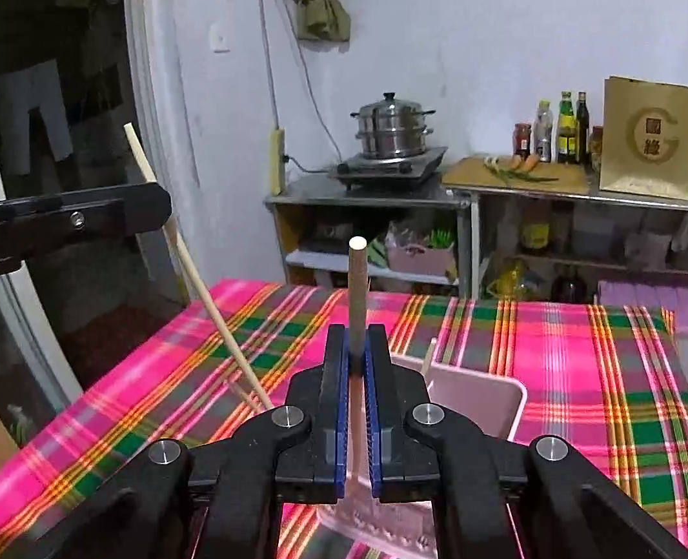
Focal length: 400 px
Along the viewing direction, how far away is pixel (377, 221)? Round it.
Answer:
About 142 cm.
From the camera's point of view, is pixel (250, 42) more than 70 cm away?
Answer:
Yes.
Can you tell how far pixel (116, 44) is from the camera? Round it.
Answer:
About 215 cm.
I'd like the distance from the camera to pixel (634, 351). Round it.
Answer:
About 41 cm.
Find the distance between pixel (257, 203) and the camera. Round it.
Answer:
About 137 cm.
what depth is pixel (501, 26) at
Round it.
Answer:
About 114 cm.
